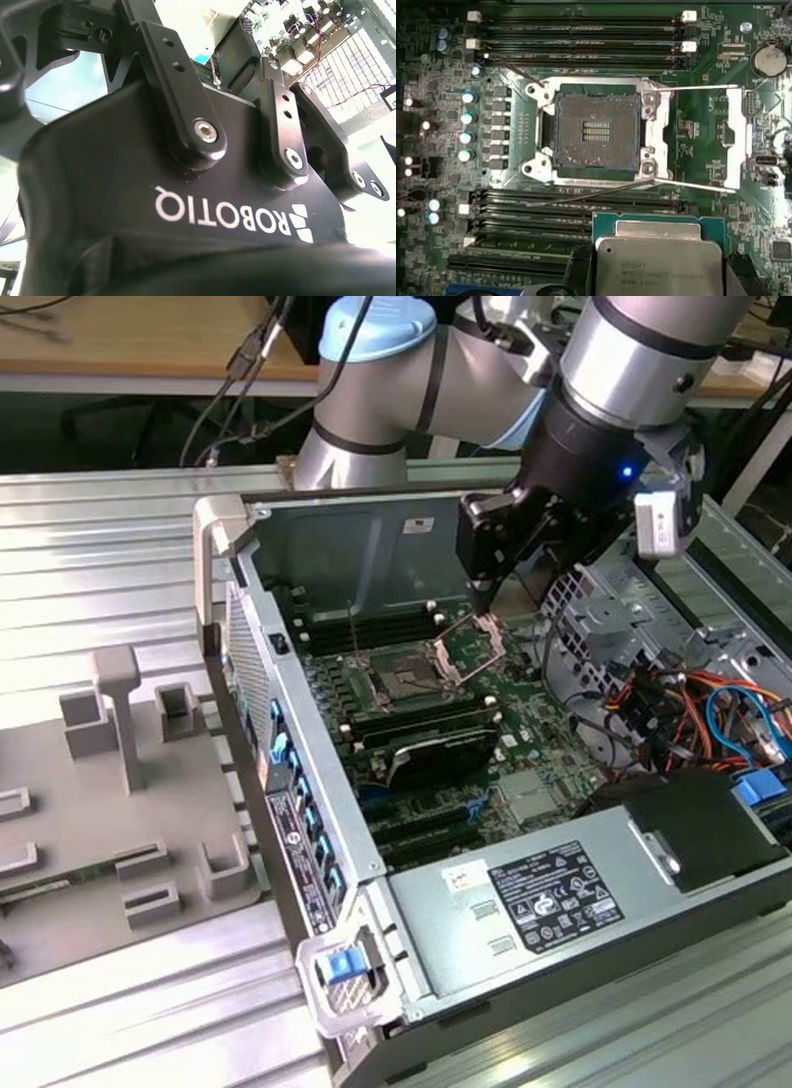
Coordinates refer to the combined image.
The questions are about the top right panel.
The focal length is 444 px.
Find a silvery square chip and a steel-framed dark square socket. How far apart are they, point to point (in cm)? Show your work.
Silvery square chip: pixel (657, 290), depth ≈ 14.3 cm
Steel-framed dark square socket: pixel (597, 132), depth ≈ 29.0 cm
Offset across the image ≈ 3.9 cm
Depth offset = 29.0 − 14.3 = 14.7 cm
Distance = √(offset across the image² + depth offset²) = √(3.9² + 14.7²) = 15.2 cm
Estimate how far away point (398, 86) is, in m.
0.32
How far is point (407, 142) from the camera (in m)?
0.31
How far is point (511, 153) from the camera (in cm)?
30.0
